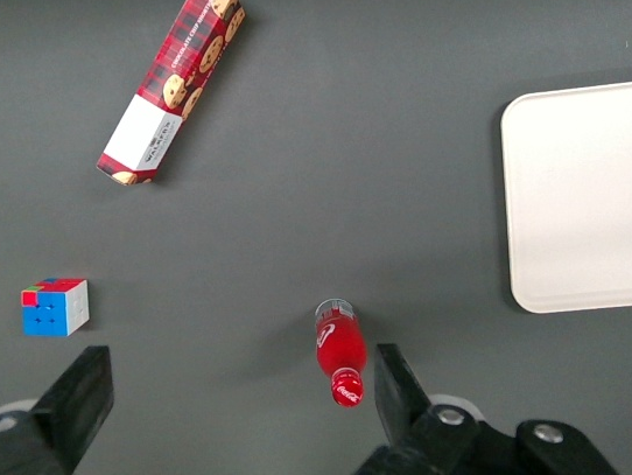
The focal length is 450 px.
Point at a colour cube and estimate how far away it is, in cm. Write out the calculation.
Location: (54, 306)
Opposite edges: (55, 278), (55, 336)
Span in pixels = 336 - 278 = 58 px
True span ≈ 7.4 cm
Distance = focal length · true span / span in pixels = 450 · 7.4 / 58 = 57.4 cm
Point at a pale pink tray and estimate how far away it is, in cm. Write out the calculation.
Location: (578, 196)
Opposite edges: (570, 89), (582, 309)
Span in pixels = √((582 - 570)² + (309 - 89)²) = 220 px
True span ≈ 26.7 cm
Distance = focal length · true span / span in pixels = 450 · 26.7 / 220 = 54.6 cm
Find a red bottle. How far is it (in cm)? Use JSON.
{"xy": [339, 354], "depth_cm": 46.4}
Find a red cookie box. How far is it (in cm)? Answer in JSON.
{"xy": [174, 78], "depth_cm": 47.2}
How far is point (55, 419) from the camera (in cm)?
11.3
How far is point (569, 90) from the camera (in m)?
0.528
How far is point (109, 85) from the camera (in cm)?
56.0
